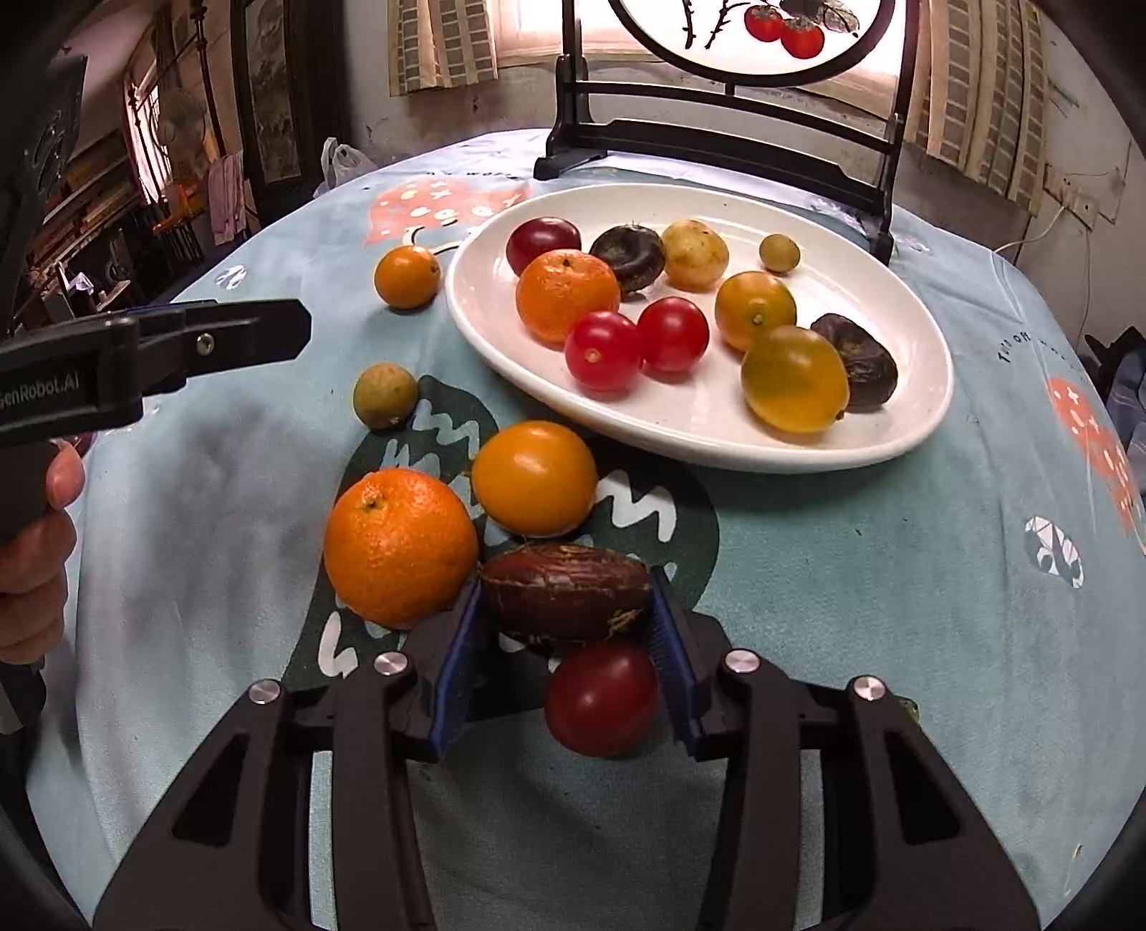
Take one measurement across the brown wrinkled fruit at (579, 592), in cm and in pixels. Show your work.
Real size ≈ 4.0 cm
Endpoints: (485, 599), (652, 587)
Size in pixels = √((652 - 485)² + (599 - 587)²) = 167 px
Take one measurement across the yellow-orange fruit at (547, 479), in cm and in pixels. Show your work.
Real size ≈ 3.8 cm
Endpoints: (470, 479), (598, 479)
Size in pixels = 598 - 470 = 128 px
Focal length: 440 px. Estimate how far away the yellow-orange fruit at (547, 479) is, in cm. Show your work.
Distance = focal length × real size / size in pixels = 440 × 3.8 / 128 = 13.1 cm
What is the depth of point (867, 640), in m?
0.108
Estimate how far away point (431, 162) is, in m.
0.438
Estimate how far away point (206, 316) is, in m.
0.079
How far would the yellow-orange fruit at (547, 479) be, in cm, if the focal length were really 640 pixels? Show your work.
Distance = focal length × real size / size in pixels = 640 × 3.8 / 128 = 19.0 cm
